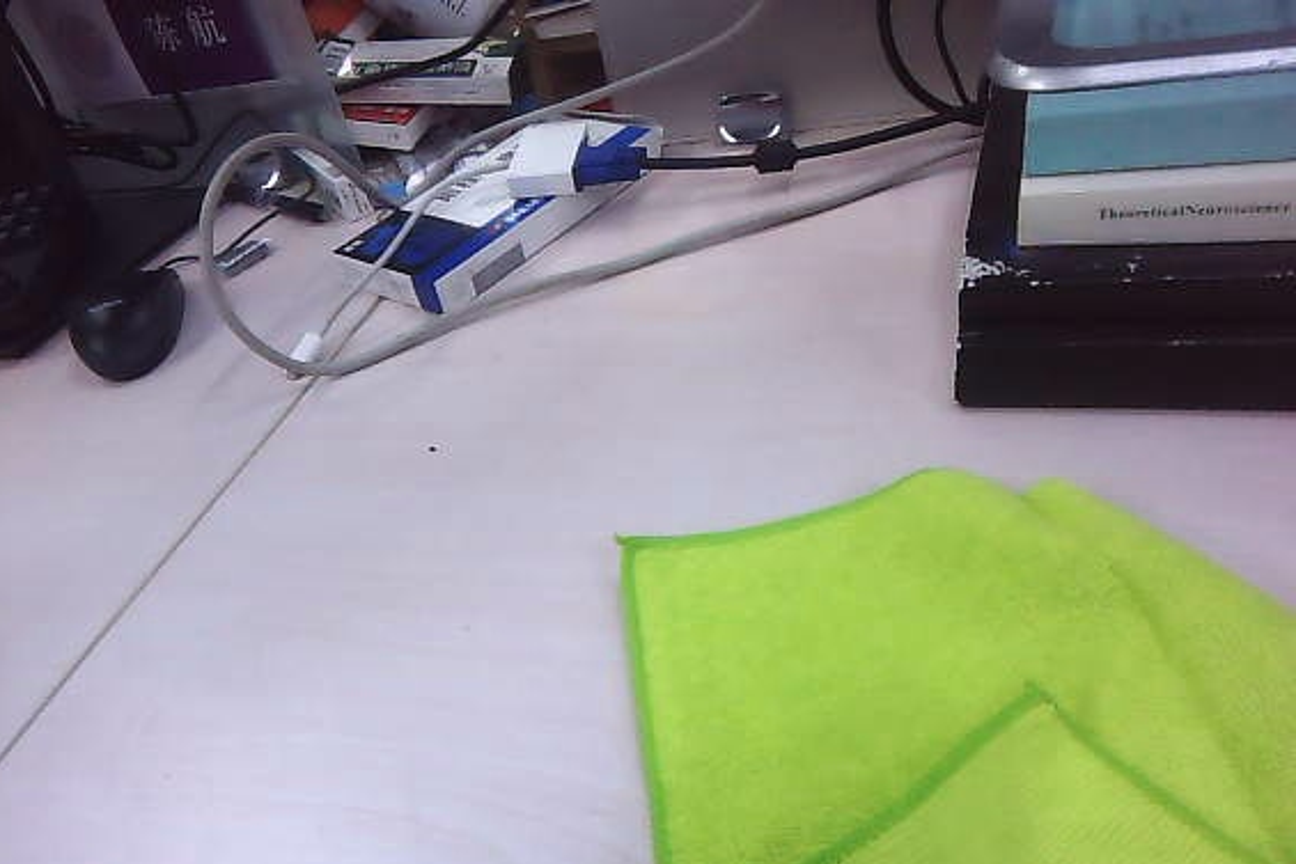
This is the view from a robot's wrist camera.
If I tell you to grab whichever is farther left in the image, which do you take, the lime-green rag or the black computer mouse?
The black computer mouse
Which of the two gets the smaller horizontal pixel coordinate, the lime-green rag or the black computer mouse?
The black computer mouse
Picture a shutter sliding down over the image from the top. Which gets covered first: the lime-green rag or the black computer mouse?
The black computer mouse
